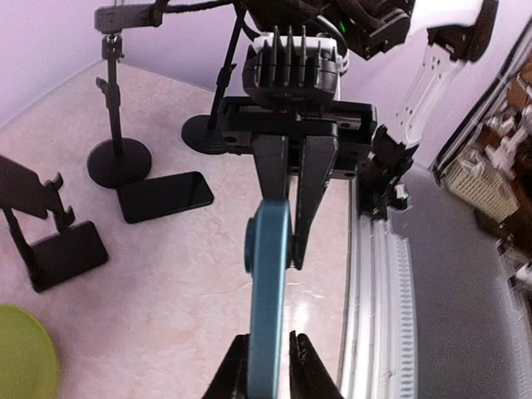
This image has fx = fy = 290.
> The black phone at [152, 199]'s position minus the fingertip position, in camera axes x right, y down, z forward, units of inches: what is it?
(-6.8, -2.1, 12.8)
